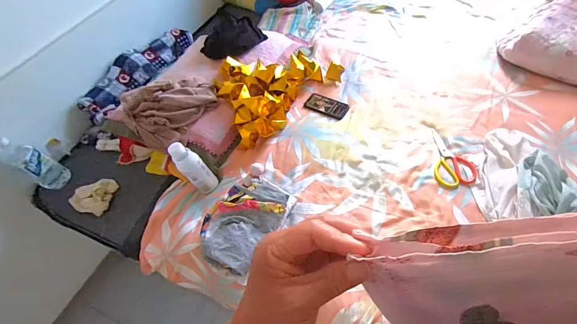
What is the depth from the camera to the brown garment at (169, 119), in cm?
99.8
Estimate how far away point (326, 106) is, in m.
1.115
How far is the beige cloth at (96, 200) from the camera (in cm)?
103.3
